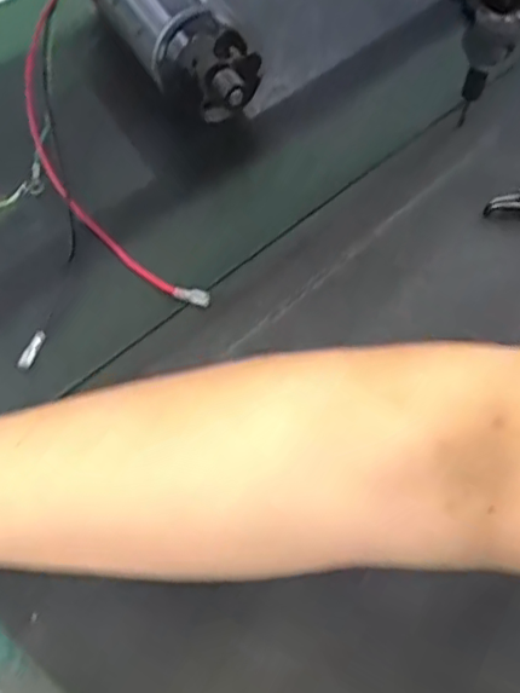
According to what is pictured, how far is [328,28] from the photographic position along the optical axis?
74.7cm

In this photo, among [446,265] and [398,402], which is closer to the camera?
[398,402]

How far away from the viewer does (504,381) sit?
23.8 centimetres

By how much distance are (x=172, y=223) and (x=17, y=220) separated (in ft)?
0.357

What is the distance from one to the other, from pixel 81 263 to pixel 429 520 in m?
0.312

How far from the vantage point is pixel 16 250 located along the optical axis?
47.8 cm

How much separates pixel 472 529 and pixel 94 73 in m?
0.524

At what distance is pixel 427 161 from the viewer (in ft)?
1.772

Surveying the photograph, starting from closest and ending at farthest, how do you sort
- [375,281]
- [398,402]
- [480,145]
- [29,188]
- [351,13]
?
[398,402] → [375,281] → [29,188] → [480,145] → [351,13]

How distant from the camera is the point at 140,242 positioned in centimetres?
49.1

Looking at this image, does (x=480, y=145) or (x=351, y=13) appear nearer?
(x=480, y=145)

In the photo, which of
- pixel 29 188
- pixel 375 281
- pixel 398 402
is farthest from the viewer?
pixel 29 188

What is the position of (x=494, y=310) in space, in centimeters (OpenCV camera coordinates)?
(16.2, -2.5, 47.7)

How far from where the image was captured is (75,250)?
0.475 metres

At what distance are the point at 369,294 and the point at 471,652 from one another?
9.19 inches

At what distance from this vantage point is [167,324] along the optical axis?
0.438m

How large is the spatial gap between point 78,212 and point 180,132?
12.0 centimetres

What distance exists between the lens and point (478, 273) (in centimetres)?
47.4

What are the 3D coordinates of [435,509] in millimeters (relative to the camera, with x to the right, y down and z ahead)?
(62, 57, 240)

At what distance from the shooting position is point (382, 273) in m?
0.467

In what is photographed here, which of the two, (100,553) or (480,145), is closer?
(100,553)

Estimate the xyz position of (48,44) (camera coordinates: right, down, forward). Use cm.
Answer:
(-16.4, -23.5, 55.1)
